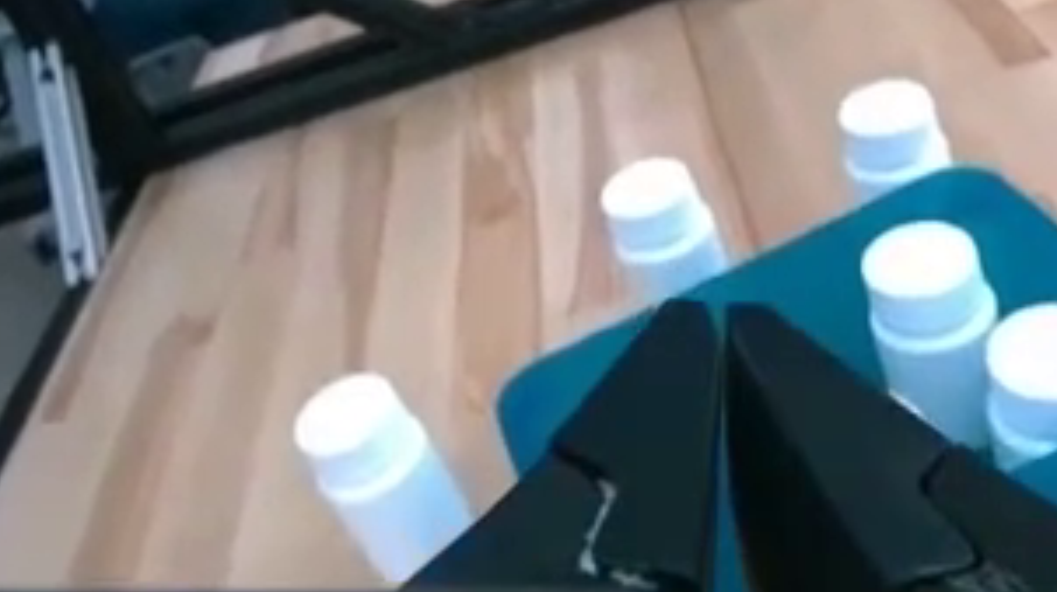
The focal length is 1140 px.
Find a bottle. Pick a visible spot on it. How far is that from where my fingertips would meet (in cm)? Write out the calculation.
Where the fingertips would meet: pixel (740, 363), depth ≈ 10.9 cm
Bottle: pixel (393, 492), depth ≈ 38.3 cm
Forward = object depth − fingertip depth = 38.3 − 10.9 = 27.4 cm
Right of the fingertips ≈ -9.0 cm
Down from the fingertips ≈ 9.0 cm
Distance = √(forward² + right² + down²) = √(27.4² + (-9.0)² + 9.0²) = 30.2 cm
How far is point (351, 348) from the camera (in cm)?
53.6
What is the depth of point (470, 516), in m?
0.422
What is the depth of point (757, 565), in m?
0.091
